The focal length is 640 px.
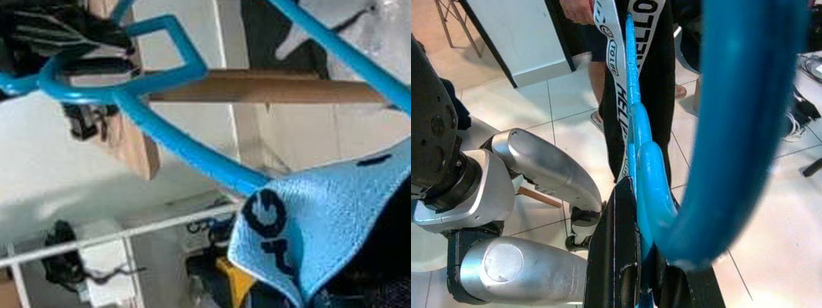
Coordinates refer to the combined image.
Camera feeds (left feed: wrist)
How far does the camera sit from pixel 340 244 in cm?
9.6

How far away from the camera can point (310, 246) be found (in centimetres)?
9.9

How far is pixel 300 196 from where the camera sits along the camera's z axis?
0.355 ft

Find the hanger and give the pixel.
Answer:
(200, 150)

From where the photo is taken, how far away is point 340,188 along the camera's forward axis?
10.6cm

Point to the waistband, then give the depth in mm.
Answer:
(322, 222), 101 mm
